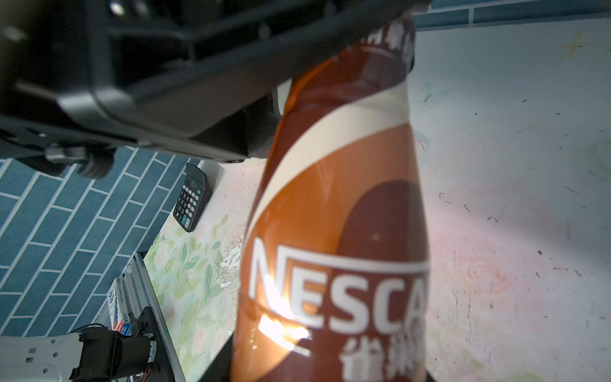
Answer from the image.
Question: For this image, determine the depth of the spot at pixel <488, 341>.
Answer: approximately 20.8 cm

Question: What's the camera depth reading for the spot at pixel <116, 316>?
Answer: approximately 55.0 cm

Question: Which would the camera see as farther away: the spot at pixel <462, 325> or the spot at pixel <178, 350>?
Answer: the spot at pixel <178, 350>

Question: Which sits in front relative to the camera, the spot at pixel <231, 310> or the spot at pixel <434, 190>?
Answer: the spot at pixel <434, 190>

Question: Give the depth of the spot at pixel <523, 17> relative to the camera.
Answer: approximately 30.6 cm

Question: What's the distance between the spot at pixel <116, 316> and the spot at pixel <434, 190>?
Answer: approximately 77.0 cm

